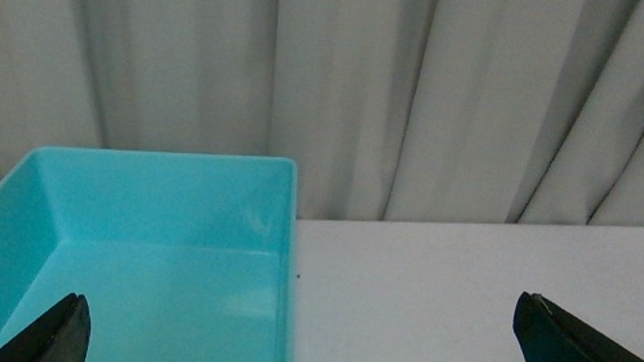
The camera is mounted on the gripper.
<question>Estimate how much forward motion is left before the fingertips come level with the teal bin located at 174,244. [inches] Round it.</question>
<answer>14</answer>
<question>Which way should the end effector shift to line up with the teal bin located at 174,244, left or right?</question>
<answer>left</answer>
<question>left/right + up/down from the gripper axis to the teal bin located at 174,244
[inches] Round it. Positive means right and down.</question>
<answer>(-3, 9)</answer>
